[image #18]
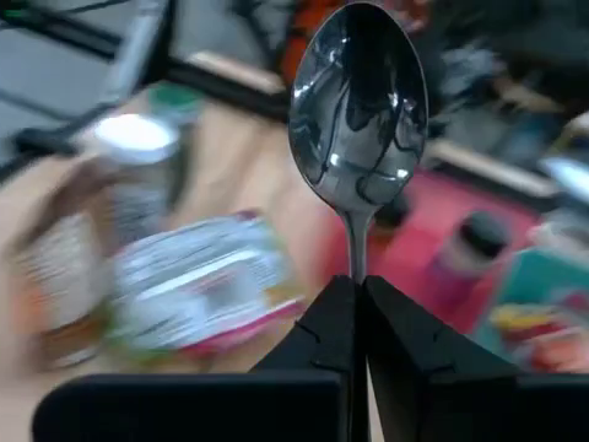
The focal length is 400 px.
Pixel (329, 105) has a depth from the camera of 10.9 centimetres.
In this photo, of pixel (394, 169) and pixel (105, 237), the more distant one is pixel (105, 237).
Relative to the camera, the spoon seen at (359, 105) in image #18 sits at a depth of 10.8 centimetres.
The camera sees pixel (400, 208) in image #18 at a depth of 32.4 centimetres.
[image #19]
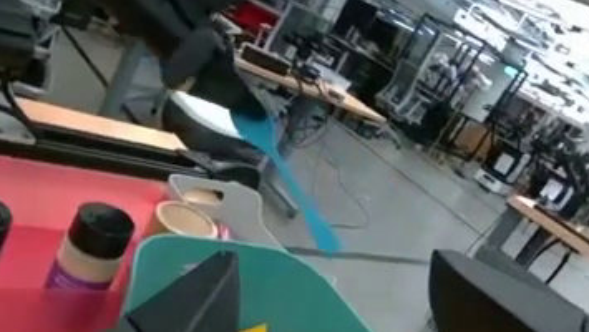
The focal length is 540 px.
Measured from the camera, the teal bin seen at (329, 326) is 45.1 centimetres away.
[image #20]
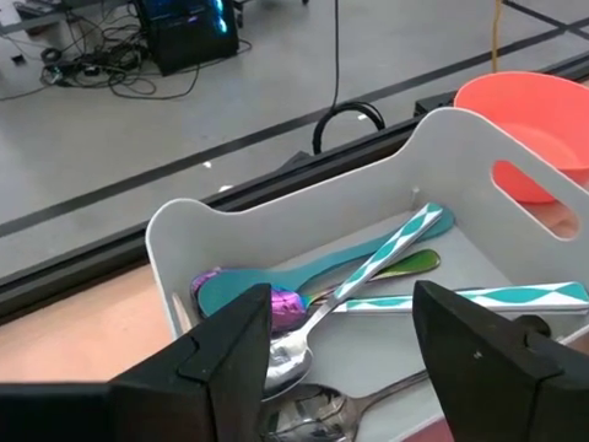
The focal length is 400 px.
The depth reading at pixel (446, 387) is 8.5 centimetres.
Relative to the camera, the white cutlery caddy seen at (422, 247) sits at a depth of 26.6 centimetres.
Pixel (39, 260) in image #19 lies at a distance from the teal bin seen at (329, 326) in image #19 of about 27.7 centimetres.
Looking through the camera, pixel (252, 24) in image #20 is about 251.5 centimetres away.
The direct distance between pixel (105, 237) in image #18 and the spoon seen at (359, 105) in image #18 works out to 17.4 centimetres.
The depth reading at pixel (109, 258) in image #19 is 39.0 centimetres.
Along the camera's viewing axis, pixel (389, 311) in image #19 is 283.1 centimetres out.
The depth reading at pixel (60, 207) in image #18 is 19.7 centimetres.
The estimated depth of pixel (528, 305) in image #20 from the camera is 19.7 centimetres.
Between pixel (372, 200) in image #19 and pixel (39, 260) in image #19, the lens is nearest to pixel (39, 260) in image #19.
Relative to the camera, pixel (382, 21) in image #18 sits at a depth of 10.7 centimetres.
